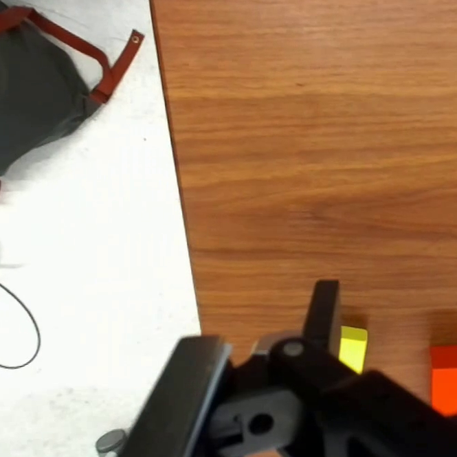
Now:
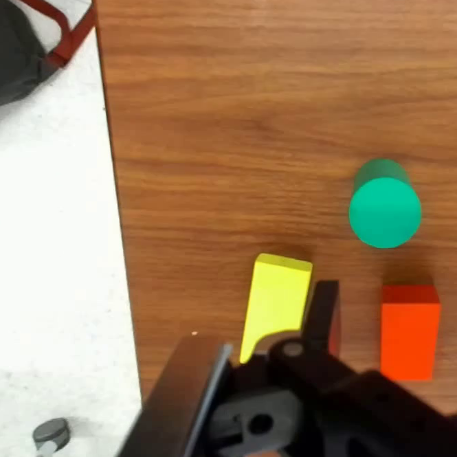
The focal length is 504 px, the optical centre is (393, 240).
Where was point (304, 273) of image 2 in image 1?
[362, 342]
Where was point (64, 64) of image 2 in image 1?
[106, 99]
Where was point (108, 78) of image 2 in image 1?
[183, 183]
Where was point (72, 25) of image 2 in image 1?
[111, 63]
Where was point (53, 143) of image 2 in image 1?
[100, 175]
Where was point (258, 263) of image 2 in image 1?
hidden
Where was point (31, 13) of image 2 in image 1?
[73, 53]
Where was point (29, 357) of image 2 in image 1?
[88, 374]
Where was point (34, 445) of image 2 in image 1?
[97, 455]
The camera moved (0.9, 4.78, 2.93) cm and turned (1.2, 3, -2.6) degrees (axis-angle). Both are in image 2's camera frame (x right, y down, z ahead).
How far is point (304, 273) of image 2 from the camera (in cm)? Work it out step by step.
Same point in image 1: (362, 342)
Lens distortion: small
With the camera's turn undone = (362, 342) rotated by (-1.2, -3, 2.6) degrees = (330, 351)
Shift in y = 351 − 273 = 78 px
Pixels from centre = 351 − 240 = 111 px
Depth = (focal length × move down − pixels from centre × move ahead) / shift = (504 × 4.78 − 111 × 2.93) / 78 = (2409.12 − 325.23) / 78 = 2083.89 / 78 = 26.7 cm
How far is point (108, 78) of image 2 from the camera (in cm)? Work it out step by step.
Same point in image 1: (183, 183)
Lens distortion: small
With the camera's turn undone = (183, 183) rotated by (-1.2, -3, 2.6) degrees = (155, 182)
Shift in y = 182 − 78 = 104 px
Pixels from centre = 182 − 240 = -58 px
Depth = (focal length × move down − pixels from centre × move ahead) / shift = (504 × 4.78 − (-58) × 2.93) / 104 = (2409.12 − (-169.94)) / 104 = 2579.06 / 104 = 24.8 cm
